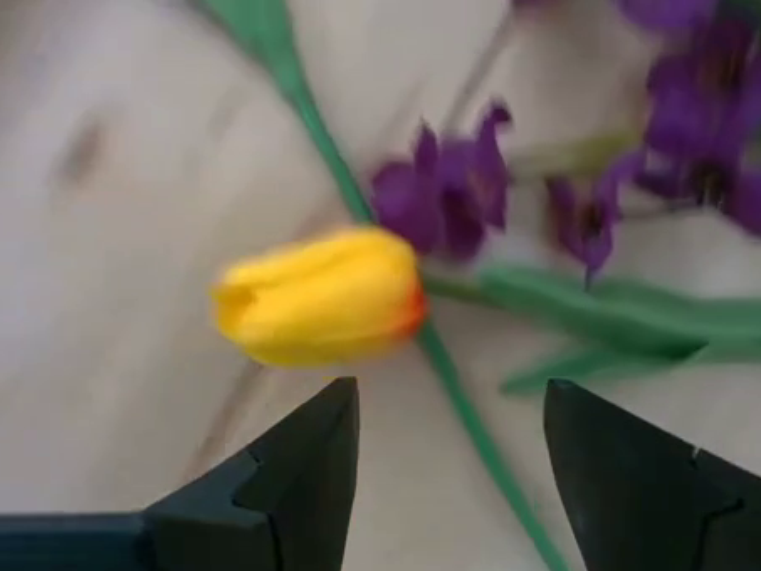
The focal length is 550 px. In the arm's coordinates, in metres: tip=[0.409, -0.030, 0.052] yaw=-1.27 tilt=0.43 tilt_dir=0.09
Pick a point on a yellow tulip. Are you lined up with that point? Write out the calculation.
Yellow tulip: at (320, 303)
Spot straight below the gripper: (428, 388)
Gap right in the picture ≈ -0.027 m
Gap up in the picture ≈ 0.021 m
Picture right, in the arm's axes = (cos(yaw), sin(yaw)) = (cos(-1.27), sin(-1.27)) = (0.296, -0.955)
Picture up, in the arm's axes = (-sin(yaw), cos(yaw)) = (0.955, 0.296)
Move = gap right × picture right + gap up × picture up = -0.027 × (0.296, -0.955) + 0.021 × (0.955, 0.296) = (0.012, 0.032) m
Target = tip + move = (0.409, -0.030) + (0.012, 0.032) = (0.421, 0.002) m
Length of the move = √(0.012² + 0.032²) = 0.034 m
Lined up (within 0.02 m)? 0.034 ≥ 0.02, so no
